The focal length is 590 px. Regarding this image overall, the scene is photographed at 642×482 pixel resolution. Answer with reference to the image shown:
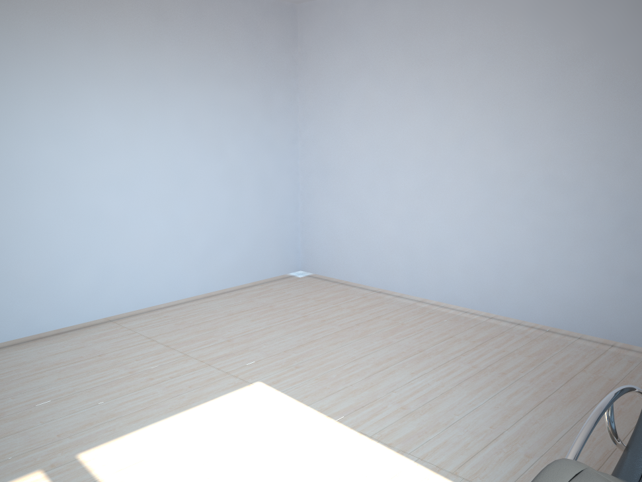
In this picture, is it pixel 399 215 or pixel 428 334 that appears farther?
pixel 399 215

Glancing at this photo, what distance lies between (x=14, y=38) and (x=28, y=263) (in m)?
1.67

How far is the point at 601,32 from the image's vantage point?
420 cm

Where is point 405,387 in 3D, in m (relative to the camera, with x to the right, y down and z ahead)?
(0.54, 0.93, 3.75)

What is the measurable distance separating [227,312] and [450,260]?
2078mm

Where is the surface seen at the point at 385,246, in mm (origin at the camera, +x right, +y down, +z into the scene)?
(638, 59, 5832)

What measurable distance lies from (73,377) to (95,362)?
255mm

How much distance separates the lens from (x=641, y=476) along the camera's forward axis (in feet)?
7.07

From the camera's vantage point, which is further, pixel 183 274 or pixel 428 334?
pixel 183 274

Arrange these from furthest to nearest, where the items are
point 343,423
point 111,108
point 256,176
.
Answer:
point 256,176 → point 111,108 → point 343,423

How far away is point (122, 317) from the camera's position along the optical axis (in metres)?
5.17

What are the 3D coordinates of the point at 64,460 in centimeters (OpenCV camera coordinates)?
(-128, 109, 293)

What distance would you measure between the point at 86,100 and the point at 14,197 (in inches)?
37.5

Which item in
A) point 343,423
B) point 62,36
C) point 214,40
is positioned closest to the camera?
point 343,423

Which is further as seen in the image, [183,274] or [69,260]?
[183,274]

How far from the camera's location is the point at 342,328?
15.9 feet

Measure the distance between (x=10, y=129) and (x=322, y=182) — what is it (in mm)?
3038

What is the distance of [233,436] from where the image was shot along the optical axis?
10.4 feet

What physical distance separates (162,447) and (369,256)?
3347mm

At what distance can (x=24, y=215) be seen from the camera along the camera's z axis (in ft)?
14.7

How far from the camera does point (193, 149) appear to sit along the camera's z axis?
549 centimetres

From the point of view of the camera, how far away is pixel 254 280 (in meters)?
6.24

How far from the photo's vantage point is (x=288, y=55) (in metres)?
6.20
